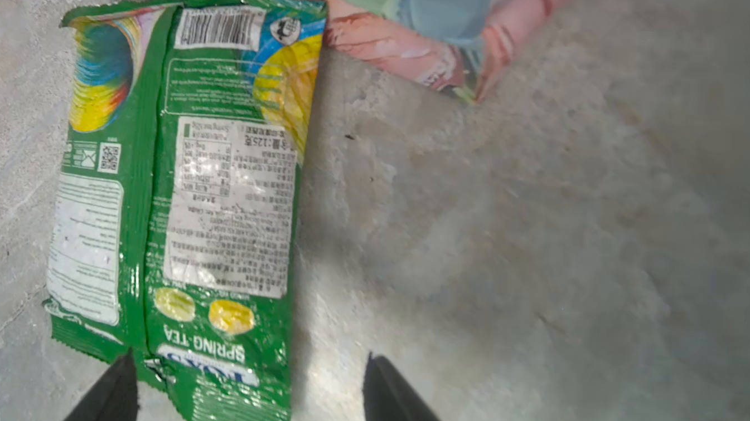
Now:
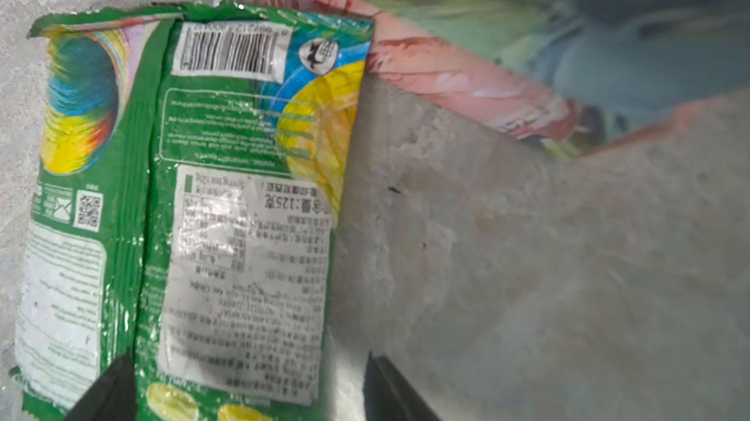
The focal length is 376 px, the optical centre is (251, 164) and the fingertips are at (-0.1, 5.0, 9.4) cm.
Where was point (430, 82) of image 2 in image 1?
[372, 49]
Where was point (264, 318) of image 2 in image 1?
[245, 231]
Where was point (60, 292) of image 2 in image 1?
[86, 224]
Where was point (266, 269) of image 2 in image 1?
[246, 193]
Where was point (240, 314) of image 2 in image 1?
[226, 228]
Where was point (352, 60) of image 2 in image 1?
[311, 34]
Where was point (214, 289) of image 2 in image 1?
[207, 211]
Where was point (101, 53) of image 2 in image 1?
[119, 36]
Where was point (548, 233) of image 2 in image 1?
[463, 163]
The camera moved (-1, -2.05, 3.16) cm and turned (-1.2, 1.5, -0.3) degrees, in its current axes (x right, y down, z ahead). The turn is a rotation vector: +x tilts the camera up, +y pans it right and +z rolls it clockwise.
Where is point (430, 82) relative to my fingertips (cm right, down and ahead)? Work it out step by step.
Same point in image 1: (372, 49)
Lens distortion: small
Without the rotation = (372, 49) rotated by (1.2, -1.5, 0.3) degrees = (363, 42)
Disparity in x = 363 − 430 = -67 px
Pixels from centre = 363 − 251 = 112 px
Depth = (focal length × move right − pixels from centre × move ahead) ÷ disparity = (376 × (-1) − 112 × 3.16) ÷ (-67) = (-376 − 353.92) ÷ (-67) = -729.92 ÷ (-67) = 10.9 cm
Right of the camera ≈ 5.2 cm
Down from the camera ≈ -2.2 cm
From the fingertips = (right, down, depth) − fingertips = (5.2, -2.2, 10.9) − (-0.1, 5.0, 9.4) = (5.3, -7.2, 1.5) cm
Between the fingers? no
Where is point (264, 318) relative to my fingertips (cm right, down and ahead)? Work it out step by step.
Same point in image 1: (245, 231)
Lens distortion: small
Without the rotation = (245, 231) rotated by (1.2, -1.5, 0.3) degrees = (235, 223)
Disparity in y = 223 − 318 = -95 px
Pixels from centre = 223 − 164 = 59 px
Depth = (focal length × move down − pixels from centre × move ahead) ÷ disparity = (376 × (-2.05) − 59 × 3.16) ÷ (-95) = (-770.8 − 186.44) ÷ (-95) = -957.24 ÷ (-95) = 10.1 cm
Right of the camera ≈ 0.4 cm
Down from the camera ≈ 3.9 cm
From the fingertips = (right, down, depth) − fingertips = (0.4, 3.9, 10.1) − (-0.1, 5.0, 9.4) = (0.5, -1.1, 0.7) cm
Between the fingers? maybe
